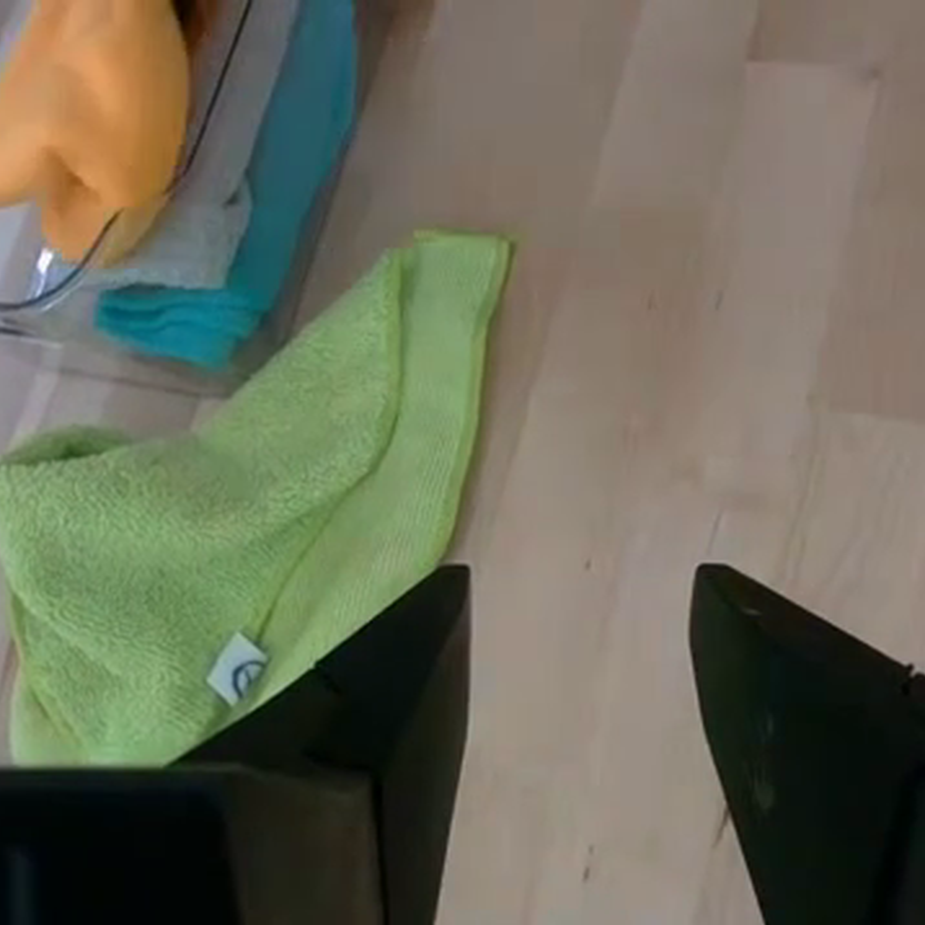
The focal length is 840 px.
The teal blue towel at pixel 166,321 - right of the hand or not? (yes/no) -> No.
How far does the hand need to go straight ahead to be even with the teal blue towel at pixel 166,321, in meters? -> 0.223 m.
